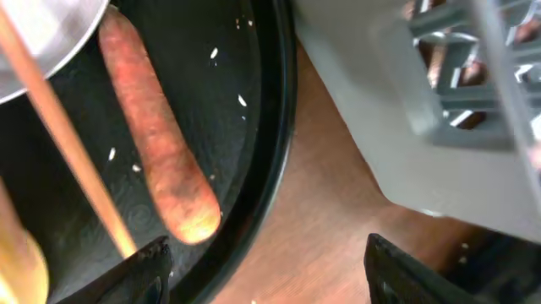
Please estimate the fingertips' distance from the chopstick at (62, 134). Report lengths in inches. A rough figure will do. The chopstick at (62, 134) is 4 in away.
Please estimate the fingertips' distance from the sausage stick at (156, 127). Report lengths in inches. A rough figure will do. The sausage stick at (156, 127) is 3 in away.
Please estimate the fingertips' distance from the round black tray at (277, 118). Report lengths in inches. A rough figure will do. The round black tray at (277, 118) is 3 in away.
